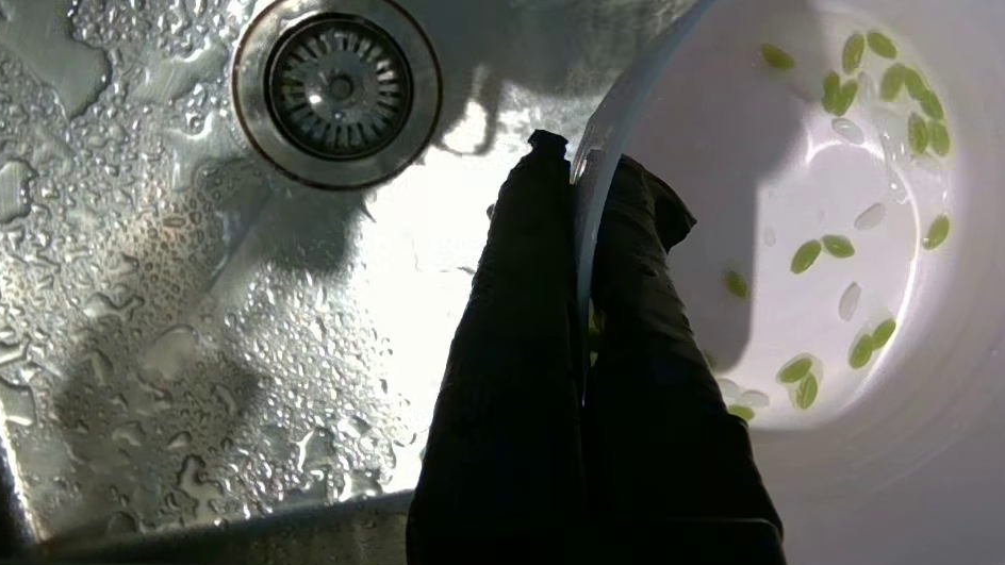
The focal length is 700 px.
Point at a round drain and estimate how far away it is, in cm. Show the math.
Location: (338, 70)
Endpoints: (233, 86), (440, 86)
Span in the image = 440 − 233 = 207 px
Real span ≈ 11.2 cm
Distance = focal length × real span ÷ span in the image = 700 × 11.2 ÷ 207 = 37.9 cm
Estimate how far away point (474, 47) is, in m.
0.386
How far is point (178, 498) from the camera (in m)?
0.435
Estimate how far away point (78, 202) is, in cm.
37.9
